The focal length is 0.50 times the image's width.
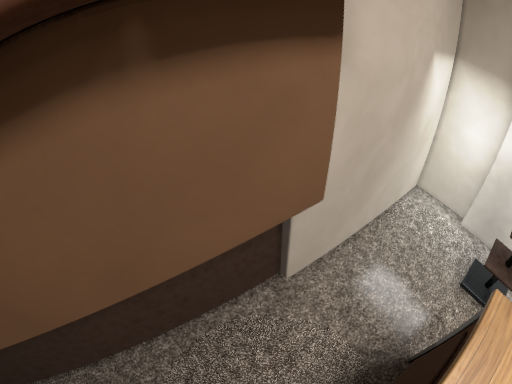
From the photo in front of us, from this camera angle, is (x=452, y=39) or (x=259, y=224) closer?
(x=259, y=224)

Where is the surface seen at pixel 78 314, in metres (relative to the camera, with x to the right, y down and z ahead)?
(-0.665, 0.459, 0.723)

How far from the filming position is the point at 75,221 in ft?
1.845

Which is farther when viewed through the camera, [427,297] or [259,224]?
[427,297]

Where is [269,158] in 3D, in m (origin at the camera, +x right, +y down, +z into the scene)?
(0.044, -0.110, 0.838)

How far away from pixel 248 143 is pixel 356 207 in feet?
4.669

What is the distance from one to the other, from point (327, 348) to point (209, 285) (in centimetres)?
90.7

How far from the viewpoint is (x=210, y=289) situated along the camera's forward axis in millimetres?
1550

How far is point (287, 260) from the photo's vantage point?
1737mm

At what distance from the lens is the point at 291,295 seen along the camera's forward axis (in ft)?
5.912

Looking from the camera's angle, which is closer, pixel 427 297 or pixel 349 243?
pixel 427 297

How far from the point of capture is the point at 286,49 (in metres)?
0.636

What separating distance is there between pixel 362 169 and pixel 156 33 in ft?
4.936

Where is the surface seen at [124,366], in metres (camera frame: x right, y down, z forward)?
(-0.930, 1.235, 1.353)

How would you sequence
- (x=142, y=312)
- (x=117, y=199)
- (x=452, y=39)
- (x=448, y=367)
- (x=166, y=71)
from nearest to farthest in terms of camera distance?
(x=166, y=71)
(x=117, y=199)
(x=448, y=367)
(x=142, y=312)
(x=452, y=39)

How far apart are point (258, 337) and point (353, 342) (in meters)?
0.663

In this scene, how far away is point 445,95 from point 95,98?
2.725 m

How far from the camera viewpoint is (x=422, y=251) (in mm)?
1977

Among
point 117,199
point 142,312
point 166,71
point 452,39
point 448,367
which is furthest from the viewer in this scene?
point 452,39

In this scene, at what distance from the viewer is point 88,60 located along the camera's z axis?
1.295 feet

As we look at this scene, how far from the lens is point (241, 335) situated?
1.579 meters

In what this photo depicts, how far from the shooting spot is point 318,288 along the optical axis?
1829 mm

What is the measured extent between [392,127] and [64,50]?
5.898 feet
